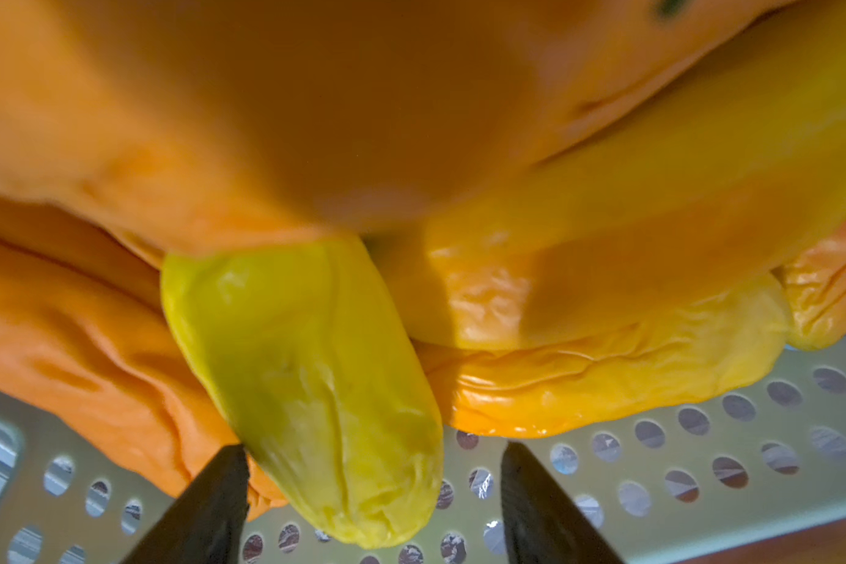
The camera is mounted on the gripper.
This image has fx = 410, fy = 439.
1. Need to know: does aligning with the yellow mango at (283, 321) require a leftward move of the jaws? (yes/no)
yes
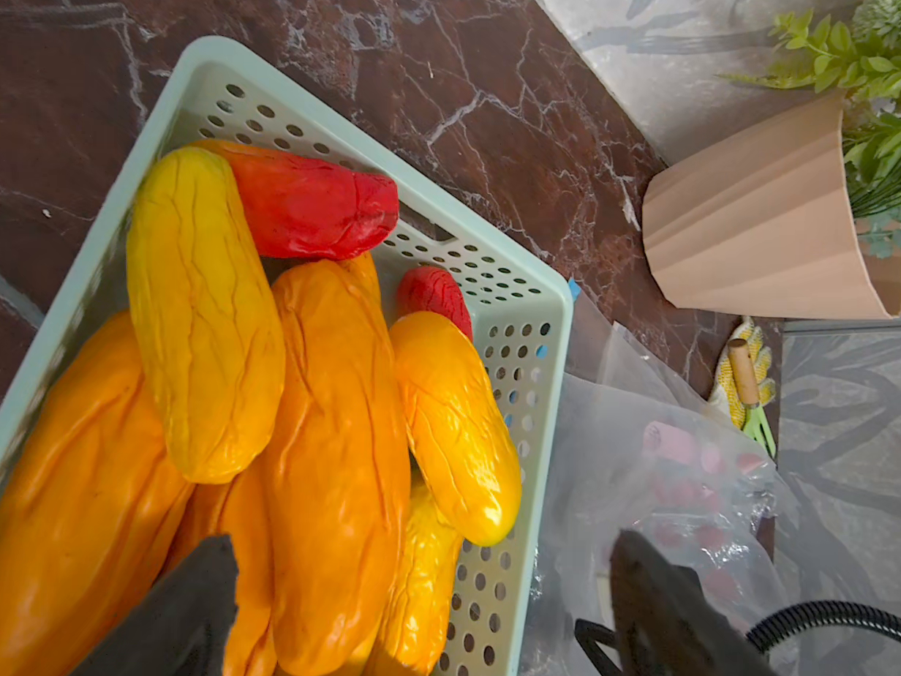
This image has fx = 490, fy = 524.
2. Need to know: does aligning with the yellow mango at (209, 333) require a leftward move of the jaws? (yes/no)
yes
